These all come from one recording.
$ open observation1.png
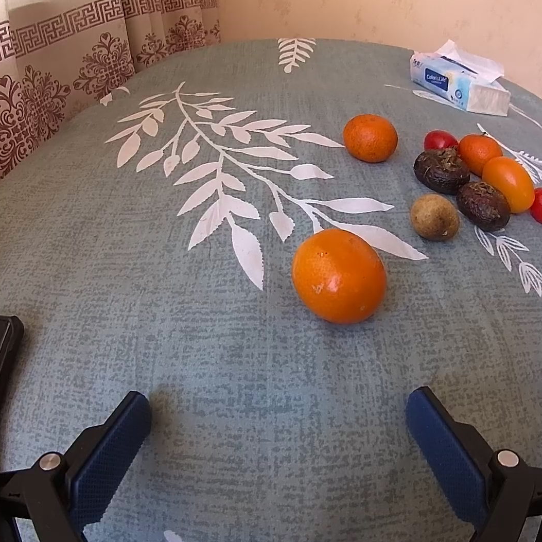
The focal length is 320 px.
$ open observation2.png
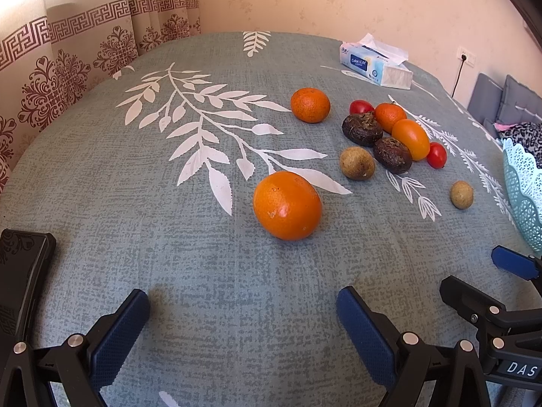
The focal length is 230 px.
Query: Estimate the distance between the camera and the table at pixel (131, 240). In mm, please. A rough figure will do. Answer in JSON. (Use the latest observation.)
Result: {"value_mm": 130}
